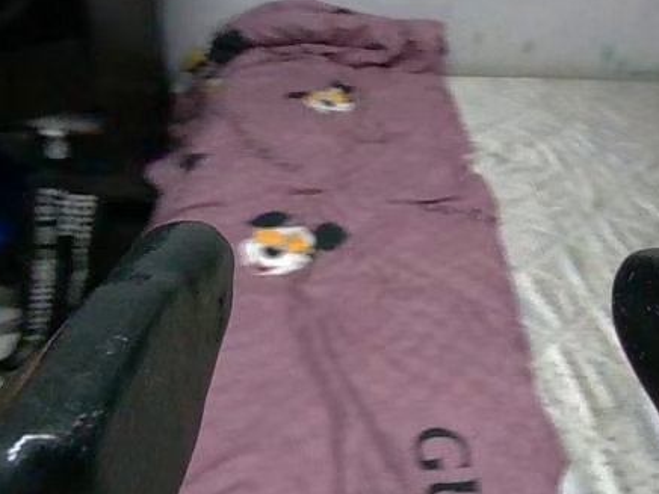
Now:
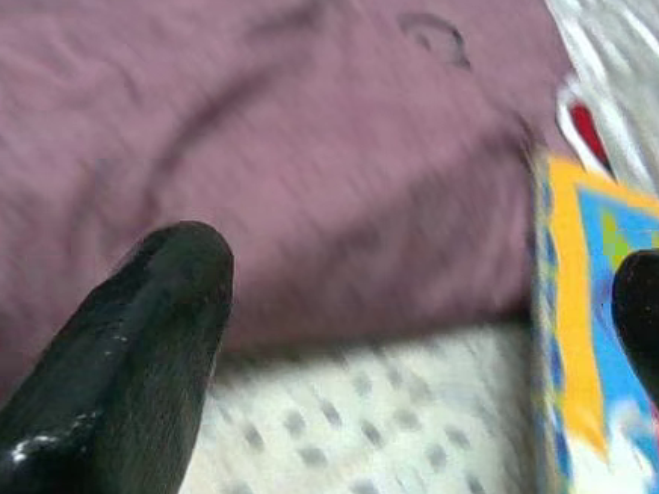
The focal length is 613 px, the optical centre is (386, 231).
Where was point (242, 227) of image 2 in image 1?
out of view
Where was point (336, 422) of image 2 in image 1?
out of view
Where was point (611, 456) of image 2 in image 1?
out of view
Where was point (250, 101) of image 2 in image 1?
out of view
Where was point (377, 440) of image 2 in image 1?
out of view
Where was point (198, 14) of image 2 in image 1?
[254, 487]
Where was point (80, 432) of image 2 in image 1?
on the gripper
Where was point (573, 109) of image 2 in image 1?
out of view
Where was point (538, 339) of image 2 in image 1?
out of view
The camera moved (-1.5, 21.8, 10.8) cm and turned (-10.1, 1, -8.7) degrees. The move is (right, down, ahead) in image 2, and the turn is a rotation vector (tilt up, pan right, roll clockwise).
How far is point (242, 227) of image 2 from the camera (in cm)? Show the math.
In image 1: out of view, so can't triangulate
Depth ≈ 20.1 cm
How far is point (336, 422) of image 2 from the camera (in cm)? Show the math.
In image 1: out of view, so can't triangulate
Depth ≈ 22.0 cm
